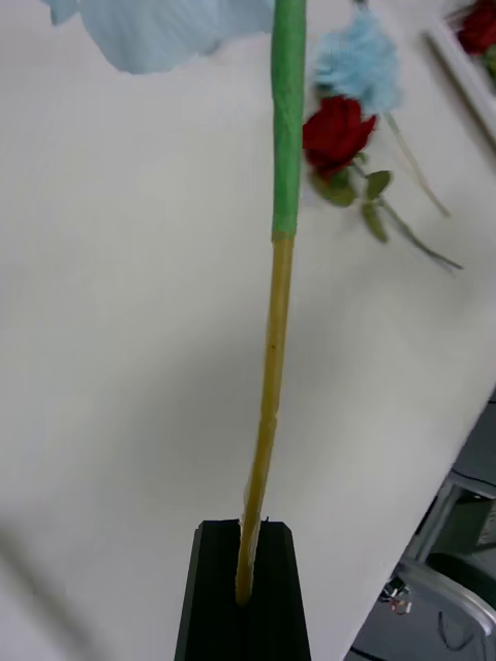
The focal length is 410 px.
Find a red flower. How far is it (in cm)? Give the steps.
Location: (338, 131)
Edges: (312, 116), (356, 153)
Size in the image = sqrt((356 - 312)**2 + (153 - 116)**2) = 57 px
Real size ~ 6.8 cm
Distance from the camera = focal length * real size / size in the image = 410 * 6.8 / 57 = 48.9 cm
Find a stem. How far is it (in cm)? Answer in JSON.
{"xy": [392, 122], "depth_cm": 60.9}
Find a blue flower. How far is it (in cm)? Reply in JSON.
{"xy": [364, 63], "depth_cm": 47.6}
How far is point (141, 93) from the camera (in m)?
0.415
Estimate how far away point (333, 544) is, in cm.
40.6
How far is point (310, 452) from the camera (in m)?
0.416
